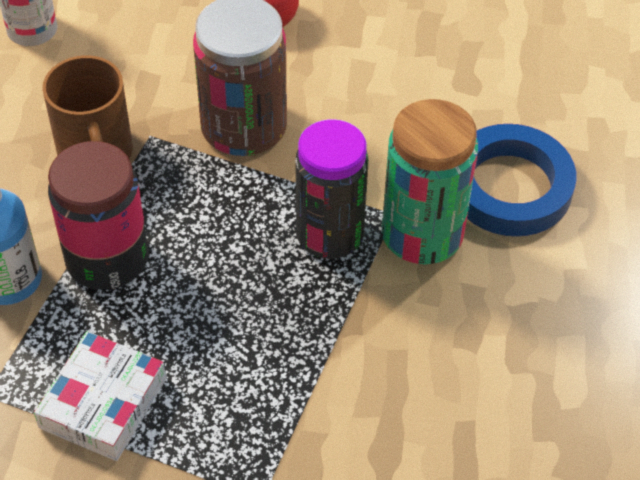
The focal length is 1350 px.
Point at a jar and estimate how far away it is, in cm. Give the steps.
Location: (241, 76)
Opposite edges: (196, 78), (286, 76)
Size in the image = sqrt((286 - 196)^2 + (78 - 76)^2) = 90 px
True size: about 8.1 cm
Depth = focal length * true size / size in the image = 1350 * 8.1 / 90 = 121.5 cm
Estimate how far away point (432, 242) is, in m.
1.17
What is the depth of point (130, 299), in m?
1.18
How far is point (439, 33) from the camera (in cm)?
138.0
